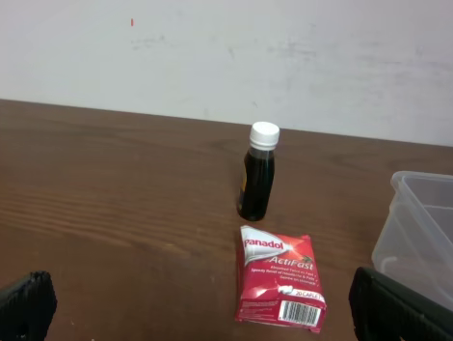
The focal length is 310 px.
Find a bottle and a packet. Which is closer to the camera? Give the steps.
Bottle: pixel (257, 177), depth ≈ 33.9 cm
Packet: pixel (281, 295), depth ≈ 24.8 cm
Compare the depths: 24.8 < 33.9
Closer: packet
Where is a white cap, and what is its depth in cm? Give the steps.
Position in the image: (264, 130)
Edges: (261, 149), (267, 122)
Size in pixels = √((267 - 261)² + (149 - 122)²) = 28 px
Real size ≈ 2.9 cm
Distance = focal length · real size / size in pixels = 310 · 2.9 / 28 = 32.1 cm
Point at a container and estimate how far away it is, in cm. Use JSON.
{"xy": [438, 249], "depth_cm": 22.2}
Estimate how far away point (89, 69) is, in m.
0.588
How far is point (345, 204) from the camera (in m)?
0.407
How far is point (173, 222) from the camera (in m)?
0.363
